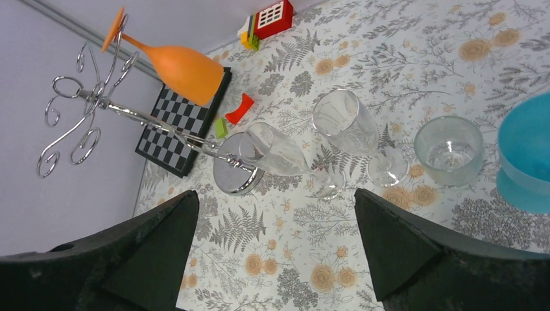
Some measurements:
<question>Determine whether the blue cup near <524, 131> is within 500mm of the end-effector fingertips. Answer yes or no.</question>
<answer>yes</answer>
